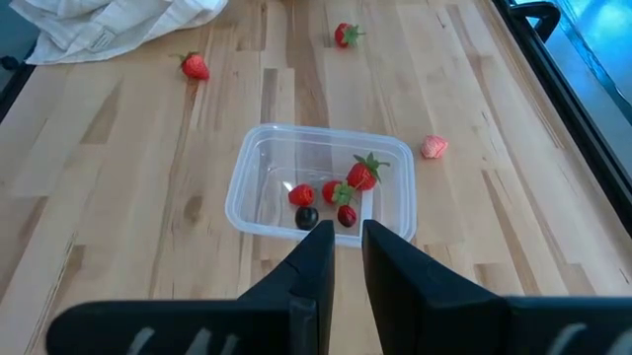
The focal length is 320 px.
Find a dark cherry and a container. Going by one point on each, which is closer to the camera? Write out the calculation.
Dark cherry: at (306, 218), depth: about 32.5 cm
Container: at (292, 156), depth: about 37.7 cm
Comparison: 32.5 < 37.7
Answer: dark cherry
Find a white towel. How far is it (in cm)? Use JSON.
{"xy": [93, 29], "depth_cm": 43.1}
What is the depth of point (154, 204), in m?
0.34
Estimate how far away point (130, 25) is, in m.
0.44
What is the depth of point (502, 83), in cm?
46.5
